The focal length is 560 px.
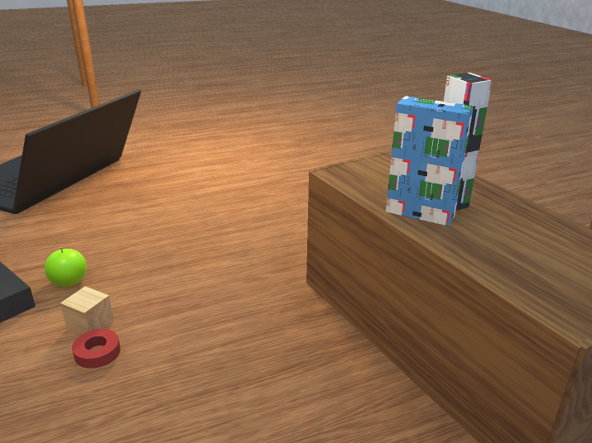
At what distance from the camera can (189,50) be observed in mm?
2680

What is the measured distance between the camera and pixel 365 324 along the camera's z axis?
886mm

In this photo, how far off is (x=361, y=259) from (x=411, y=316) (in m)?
0.121

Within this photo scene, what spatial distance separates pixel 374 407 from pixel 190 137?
3.648ft

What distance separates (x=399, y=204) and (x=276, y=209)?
1.732 ft

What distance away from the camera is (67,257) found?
0.982m

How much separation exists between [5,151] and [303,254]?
963 millimetres

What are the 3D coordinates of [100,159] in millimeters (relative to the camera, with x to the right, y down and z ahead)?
(-491, -157, 1422)

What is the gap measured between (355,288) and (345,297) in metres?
0.041

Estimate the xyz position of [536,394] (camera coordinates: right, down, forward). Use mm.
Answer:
(265, 191, 614)

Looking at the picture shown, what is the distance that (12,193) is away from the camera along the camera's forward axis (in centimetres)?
130.3

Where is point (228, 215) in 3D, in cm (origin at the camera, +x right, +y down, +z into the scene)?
(-14.8, -1.4, 125.0)

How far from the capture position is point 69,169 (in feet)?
4.346

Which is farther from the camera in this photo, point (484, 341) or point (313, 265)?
point (313, 265)

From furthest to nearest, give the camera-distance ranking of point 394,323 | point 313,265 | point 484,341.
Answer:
point 313,265
point 394,323
point 484,341

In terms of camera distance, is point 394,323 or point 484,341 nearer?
point 484,341

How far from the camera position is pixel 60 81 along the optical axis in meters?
2.181

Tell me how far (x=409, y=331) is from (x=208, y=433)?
30.5cm

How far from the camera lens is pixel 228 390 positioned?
79.5 centimetres

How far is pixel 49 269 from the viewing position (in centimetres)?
97.5

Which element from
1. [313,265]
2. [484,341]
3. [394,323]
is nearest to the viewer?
[484,341]

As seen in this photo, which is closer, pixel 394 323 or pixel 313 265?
pixel 394 323

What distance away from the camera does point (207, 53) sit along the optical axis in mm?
2624
